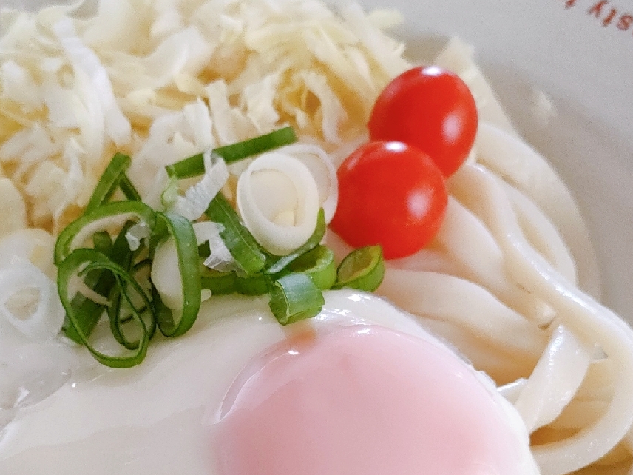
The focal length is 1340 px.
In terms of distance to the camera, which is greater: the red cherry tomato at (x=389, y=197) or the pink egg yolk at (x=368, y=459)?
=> red cherry tomato
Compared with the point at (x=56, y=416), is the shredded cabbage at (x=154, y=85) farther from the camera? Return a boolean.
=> true
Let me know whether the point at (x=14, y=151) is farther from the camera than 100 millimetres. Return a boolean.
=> true
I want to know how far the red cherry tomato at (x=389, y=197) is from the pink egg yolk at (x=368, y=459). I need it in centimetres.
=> 5.5
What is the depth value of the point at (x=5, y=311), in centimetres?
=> 21.6
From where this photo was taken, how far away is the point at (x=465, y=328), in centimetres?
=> 22.7
